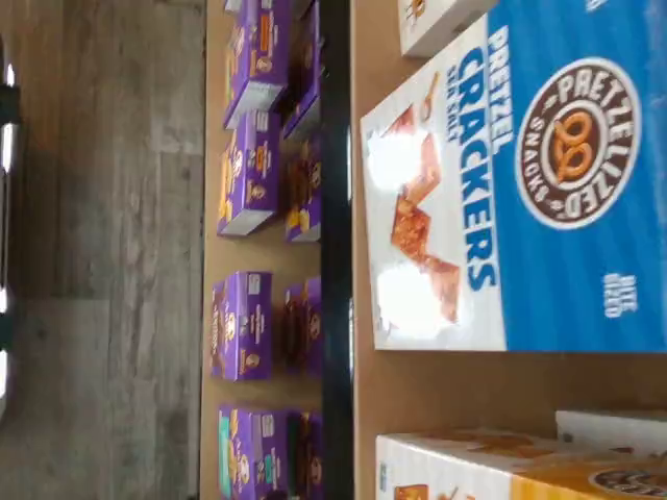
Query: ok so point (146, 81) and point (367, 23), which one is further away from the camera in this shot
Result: point (146, 81)
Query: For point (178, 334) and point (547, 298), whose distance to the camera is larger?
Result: point (178, 334)
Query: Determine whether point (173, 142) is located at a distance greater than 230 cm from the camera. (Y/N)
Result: N.
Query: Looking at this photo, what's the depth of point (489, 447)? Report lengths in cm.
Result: 30.4
